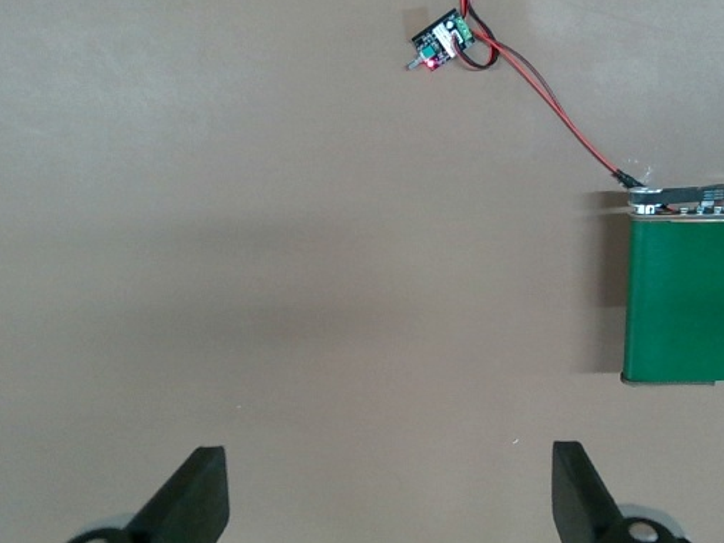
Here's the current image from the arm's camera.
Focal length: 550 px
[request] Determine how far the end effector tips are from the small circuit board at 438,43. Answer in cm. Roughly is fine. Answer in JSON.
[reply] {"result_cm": 42}
